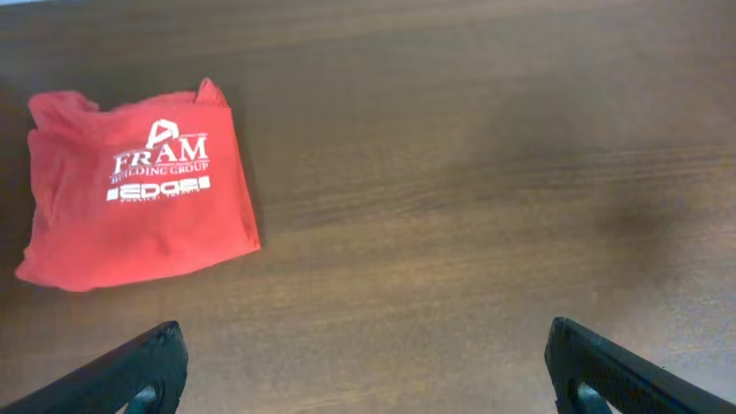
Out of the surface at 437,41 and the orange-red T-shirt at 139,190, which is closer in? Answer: It looks like the orange-red T-shirt at 139,190 is nearer.
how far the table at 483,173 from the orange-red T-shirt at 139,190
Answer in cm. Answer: I'd say 36 centimetres.
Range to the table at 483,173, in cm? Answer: It's 41 centimetres away.
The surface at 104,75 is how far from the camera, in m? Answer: About 0.49 metres.
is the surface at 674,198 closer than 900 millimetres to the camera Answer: Yes
